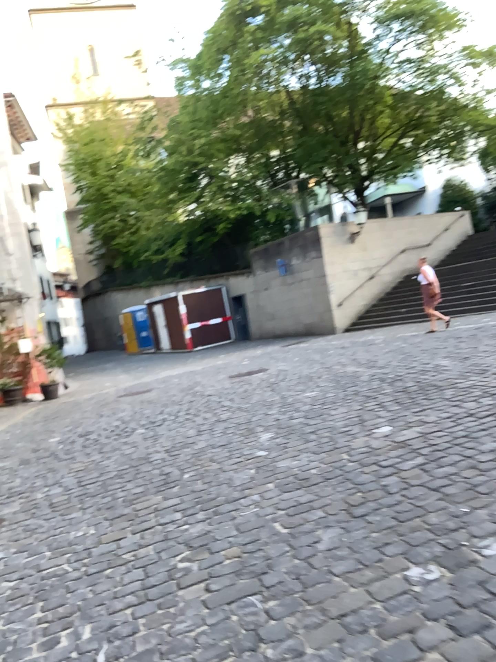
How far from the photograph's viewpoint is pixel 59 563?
122 inches

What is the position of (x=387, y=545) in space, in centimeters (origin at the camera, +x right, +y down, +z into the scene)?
(65, 102, 255)

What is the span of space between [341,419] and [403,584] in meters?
2.77

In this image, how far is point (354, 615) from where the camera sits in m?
2.10

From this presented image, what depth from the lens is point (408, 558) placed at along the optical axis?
7.88 ft

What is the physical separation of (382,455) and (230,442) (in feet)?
5.20

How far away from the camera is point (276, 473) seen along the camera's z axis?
12.7ft

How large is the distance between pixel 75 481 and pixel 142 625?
259 cm

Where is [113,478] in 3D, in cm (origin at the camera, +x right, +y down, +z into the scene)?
(-109, 127, 454)

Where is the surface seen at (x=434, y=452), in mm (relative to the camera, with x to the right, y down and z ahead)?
(1227, 843, 3627)

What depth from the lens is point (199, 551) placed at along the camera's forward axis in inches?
114

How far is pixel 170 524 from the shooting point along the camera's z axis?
3316 millimetres

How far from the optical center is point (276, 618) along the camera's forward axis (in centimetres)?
219

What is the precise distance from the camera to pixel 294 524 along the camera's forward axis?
297cm

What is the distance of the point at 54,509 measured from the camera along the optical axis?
4105mm
